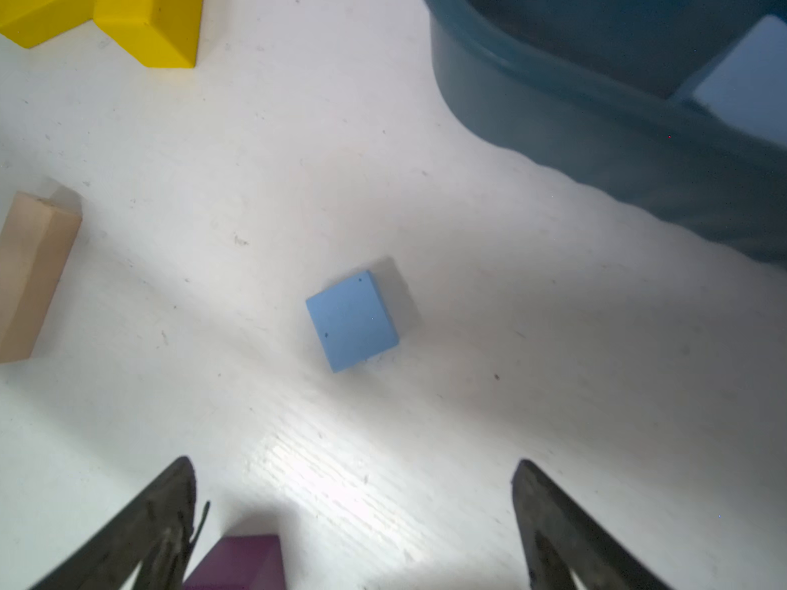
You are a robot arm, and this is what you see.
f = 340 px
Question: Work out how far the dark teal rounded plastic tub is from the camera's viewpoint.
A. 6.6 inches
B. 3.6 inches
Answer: B

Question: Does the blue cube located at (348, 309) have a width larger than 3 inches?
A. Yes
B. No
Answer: B

